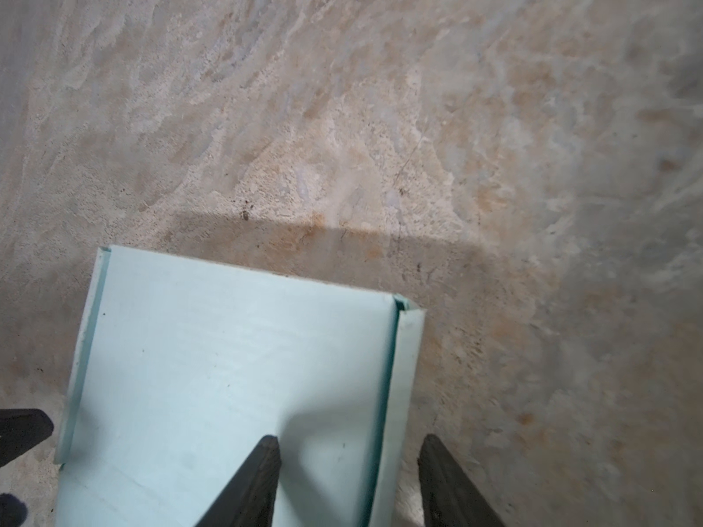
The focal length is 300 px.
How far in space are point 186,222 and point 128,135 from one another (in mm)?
94

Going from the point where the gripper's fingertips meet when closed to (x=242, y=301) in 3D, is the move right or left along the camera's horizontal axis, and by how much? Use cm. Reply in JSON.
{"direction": "left", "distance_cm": 3.8}

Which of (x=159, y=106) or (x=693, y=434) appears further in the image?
(x=159, y=106)

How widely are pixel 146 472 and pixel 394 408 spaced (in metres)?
0.107

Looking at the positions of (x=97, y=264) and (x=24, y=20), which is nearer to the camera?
(x=97, y=264)

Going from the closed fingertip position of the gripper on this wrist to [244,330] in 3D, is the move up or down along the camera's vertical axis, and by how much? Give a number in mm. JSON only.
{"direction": "up", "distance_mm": 33}

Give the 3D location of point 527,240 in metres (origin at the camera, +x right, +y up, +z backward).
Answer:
(0.068, 0.008, -0.117)

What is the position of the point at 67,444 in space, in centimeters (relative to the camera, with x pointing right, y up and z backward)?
(-13.4, -8.0, -13.0)

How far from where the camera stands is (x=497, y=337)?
11.4 cm

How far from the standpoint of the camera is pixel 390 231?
0.447 ft

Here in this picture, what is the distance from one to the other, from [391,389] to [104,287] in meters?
0.144

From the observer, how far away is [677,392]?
9.4 cm

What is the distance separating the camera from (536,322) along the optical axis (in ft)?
0.363

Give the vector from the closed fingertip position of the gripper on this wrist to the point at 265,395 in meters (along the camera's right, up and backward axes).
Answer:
(-0.026, 0.014, -0.008)

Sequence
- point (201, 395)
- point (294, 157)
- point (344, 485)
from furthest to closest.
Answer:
point (294, 157) → point (201, 395) → point (344, 485)

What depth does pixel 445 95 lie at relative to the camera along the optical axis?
0.453 ft

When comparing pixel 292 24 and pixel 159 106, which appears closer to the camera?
pixel 292 24

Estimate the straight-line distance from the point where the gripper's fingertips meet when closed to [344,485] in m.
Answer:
0.008

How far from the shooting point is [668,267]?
10.1 cm

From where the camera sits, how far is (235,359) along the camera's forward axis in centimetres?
10.6

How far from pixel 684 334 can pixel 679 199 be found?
0.042 metres

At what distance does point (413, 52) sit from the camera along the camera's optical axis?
147mm

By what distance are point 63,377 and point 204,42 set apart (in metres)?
0.242

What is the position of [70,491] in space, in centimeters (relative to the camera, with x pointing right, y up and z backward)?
(-13.0, -9.9, -12.7)

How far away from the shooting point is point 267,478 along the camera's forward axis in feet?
0.245

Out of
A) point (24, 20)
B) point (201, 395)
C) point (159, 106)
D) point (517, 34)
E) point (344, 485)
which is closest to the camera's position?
point (344, 485)

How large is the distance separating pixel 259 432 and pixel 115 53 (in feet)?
0.977
